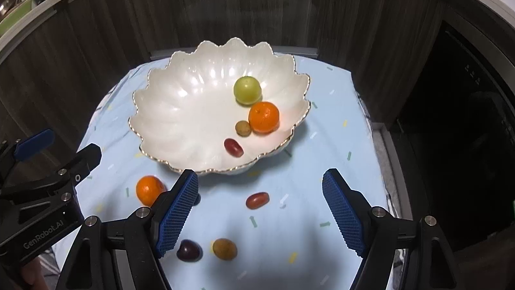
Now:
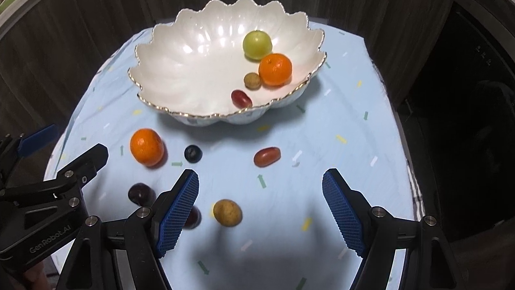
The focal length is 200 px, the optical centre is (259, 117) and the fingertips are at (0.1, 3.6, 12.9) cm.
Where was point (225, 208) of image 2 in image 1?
[222, 245]
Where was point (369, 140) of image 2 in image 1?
[351, 180]
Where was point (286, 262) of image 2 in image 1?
[276, 288]
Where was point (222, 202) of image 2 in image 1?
[220, 241]
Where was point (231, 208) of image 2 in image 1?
[227, 245]
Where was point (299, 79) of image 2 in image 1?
[286, 127]
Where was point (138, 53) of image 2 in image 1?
[136, 100]
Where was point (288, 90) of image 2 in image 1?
[276, 140]
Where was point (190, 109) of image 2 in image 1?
[187, 156]
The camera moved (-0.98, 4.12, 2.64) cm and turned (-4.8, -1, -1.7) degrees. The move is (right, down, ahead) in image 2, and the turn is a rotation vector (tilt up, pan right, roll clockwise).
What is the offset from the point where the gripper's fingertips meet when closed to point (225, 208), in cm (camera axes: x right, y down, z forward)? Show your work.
Match in image 1: (222, 245)
Lens distortion: too large to triangulate
Estimated depth ≈ 17.0 cm
Right of the camera ≈ -3.2 cm
Down from the camera ≈ 8.4 cm
Offset = (right, down, depth) − fingertips = (-3.2, 8.4, 17.0) − (0.1, 3.6, 12.9) = (-3.3, 4.8, 4.1) cm
Would the fingertips close on that exact spot? no
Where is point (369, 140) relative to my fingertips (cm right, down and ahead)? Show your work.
Match in image 1: (351, 180)
Lens distortion: too large to triangulate
Estimated depth ≈ 22.6 cm
Right of the camera ≈ 13.9 cm
Down from the camera ≈ 2.9 cm
Offset = (right, down, depth) − fingertips = (13.9, 2.9, 22.6) − (0.1, 3.6, 12.9) = (13.8, -0.7, 9.7) cm
Would the fingertips close on that exact spot? no
